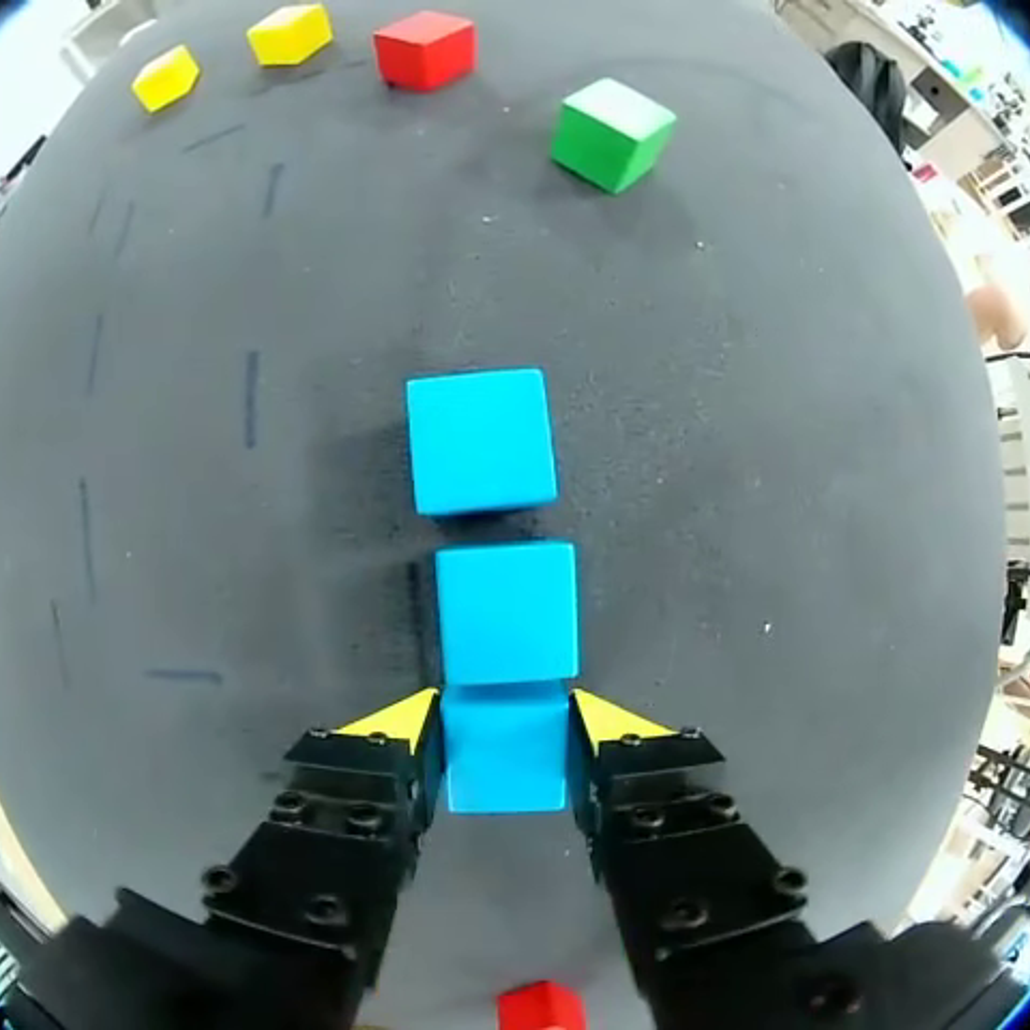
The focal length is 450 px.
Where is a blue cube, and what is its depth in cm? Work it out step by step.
Location: (475, 423)
Opposite edges: (411, 449), (550, 434)
Span in pixels = sqrt((550 - 411)^2 + (449 - 434)^2) = 140 px
Real span ≈ 3.0 cm
Depth = focal length * real span / span in pixels = 450 * 3.0 / 140 = 9.6 cm
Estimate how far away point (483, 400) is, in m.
0.095
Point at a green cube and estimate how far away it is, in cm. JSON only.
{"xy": [619, 149], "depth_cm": 10.4}
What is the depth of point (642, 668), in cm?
12.6
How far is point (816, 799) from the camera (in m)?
0.130
